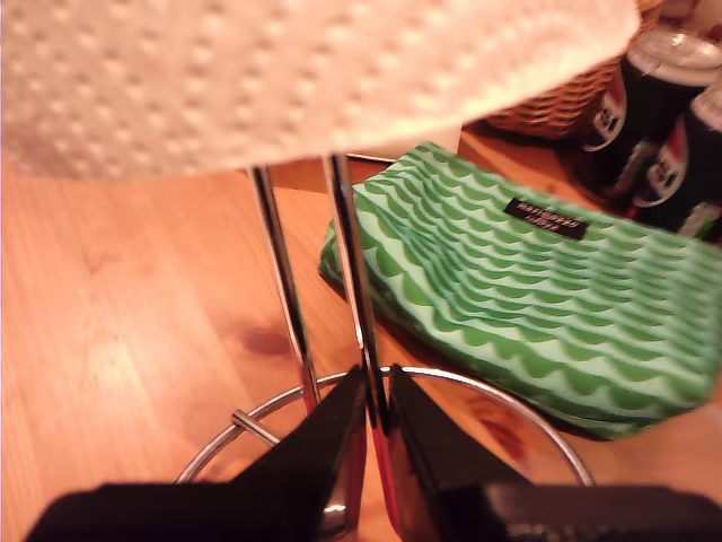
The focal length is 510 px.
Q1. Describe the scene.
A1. A green patterned pouch lies on a wooden table, next to a metal wire stand with white, dimpled paper at the top. Dark drink cans and a woven basket are in the upper right. Black gripper fingers reach in from the bottom edge.

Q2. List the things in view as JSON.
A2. ["white dimpled paper", "metal wire stand", "green patterned pouch", "dark drink cans", "woven basket", "wooden table", "black gripper fingers"]

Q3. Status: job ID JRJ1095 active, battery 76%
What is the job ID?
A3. The job ID is JRJ1095.

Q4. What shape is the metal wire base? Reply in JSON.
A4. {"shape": "round"}

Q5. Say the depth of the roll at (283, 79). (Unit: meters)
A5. 0.059

